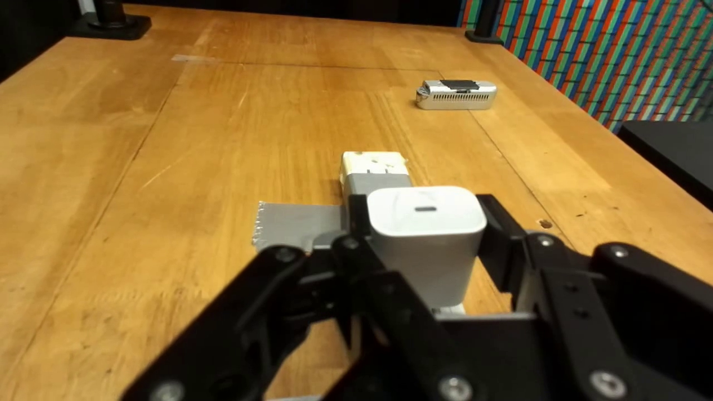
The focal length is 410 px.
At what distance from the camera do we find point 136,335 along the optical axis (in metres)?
0.195

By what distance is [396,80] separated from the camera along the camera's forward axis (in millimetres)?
492

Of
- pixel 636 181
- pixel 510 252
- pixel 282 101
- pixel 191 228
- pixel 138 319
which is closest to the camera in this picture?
pixel 510 252

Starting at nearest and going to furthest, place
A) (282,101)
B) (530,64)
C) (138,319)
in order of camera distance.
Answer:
(138,319)
(282,101)
(530,64)

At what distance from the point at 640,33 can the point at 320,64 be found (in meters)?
0.828

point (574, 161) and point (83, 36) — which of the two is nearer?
point (574, 161)

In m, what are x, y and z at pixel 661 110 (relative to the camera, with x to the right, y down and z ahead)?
(0.785, -0.239, 1.060)

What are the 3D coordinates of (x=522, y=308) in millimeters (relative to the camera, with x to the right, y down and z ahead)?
(51, 33, 128)

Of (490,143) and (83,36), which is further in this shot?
(83,36)

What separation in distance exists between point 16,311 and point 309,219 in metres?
0.158

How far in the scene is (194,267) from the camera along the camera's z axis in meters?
0.232

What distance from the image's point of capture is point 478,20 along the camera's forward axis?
663 mm

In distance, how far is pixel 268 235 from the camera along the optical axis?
0.847 feet

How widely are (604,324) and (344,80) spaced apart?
1.405 ft

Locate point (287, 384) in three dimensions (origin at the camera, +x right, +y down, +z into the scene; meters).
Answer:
(-0.032, 0.081, 0.183)

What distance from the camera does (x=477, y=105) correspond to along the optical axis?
44.1 centimetres

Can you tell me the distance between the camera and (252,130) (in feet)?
1.190

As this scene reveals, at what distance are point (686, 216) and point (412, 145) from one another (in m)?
0.222

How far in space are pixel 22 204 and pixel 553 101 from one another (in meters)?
0.516

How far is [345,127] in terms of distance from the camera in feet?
1.257

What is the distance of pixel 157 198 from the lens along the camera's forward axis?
27.7cm

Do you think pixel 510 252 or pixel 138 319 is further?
pixel 138 319

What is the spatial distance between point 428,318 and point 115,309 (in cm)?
18.2
